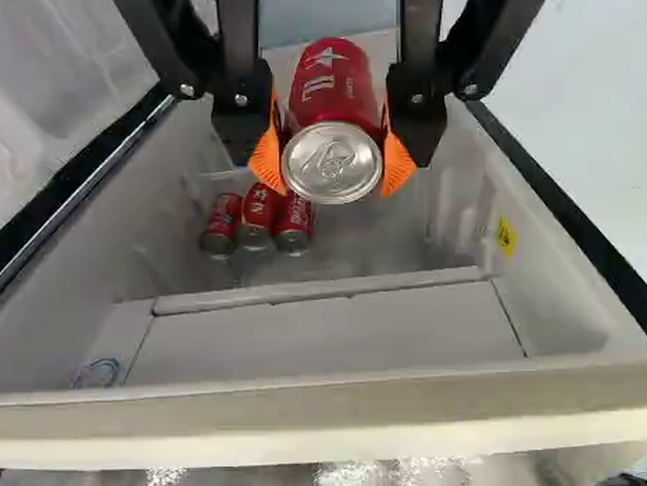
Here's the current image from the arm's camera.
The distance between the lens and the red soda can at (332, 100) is 16.4 cm.
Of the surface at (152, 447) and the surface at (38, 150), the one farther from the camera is the surface at (38, 150).
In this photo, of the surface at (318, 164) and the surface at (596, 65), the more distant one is the surface at (596, 65).
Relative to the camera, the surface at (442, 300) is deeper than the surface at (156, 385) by 10.3 cm.
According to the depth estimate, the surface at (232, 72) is 11.6 cm from the camera.
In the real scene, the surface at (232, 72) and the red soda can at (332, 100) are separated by 6.2 cm, point to point.
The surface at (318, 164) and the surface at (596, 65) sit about 95.1 cm from each other.
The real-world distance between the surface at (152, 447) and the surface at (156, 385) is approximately 3.0 cm.
